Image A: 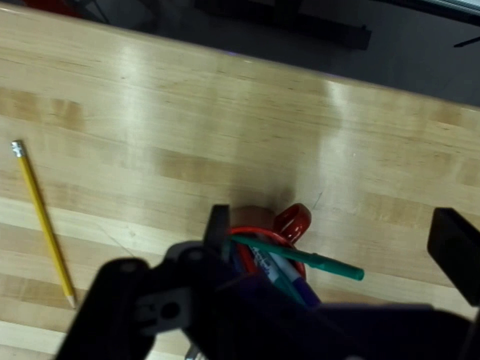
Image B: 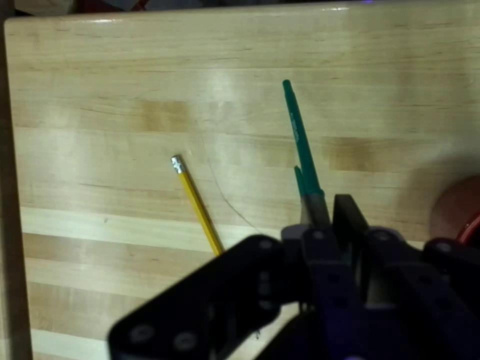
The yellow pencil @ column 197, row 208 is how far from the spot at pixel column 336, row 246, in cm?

Approx. 21.3 centimeters

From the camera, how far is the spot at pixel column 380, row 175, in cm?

Approx. 27.8 centimeters

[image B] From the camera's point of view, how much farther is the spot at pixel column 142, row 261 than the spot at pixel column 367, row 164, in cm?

Approx. 7.4 centimeters

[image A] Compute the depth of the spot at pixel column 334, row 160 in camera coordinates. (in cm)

Approx. 34.7 centimeters

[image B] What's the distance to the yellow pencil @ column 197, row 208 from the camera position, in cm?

Approx. 32.1 centimeters

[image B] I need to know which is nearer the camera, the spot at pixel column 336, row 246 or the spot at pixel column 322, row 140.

The spot at pixel column 336, row 246

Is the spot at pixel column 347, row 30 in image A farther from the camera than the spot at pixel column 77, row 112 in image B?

Yes

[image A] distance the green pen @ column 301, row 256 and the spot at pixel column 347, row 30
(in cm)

Approx. 111.6 centimeters

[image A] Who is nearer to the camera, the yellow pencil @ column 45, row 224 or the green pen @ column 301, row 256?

The green pen

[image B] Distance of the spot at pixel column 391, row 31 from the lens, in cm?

Approx. 25.9 centimeters

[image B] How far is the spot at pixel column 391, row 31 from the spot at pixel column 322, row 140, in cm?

Approx. 9.2 centimeters

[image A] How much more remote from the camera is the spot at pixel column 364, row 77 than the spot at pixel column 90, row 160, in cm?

Approx. 84.6 centimeters

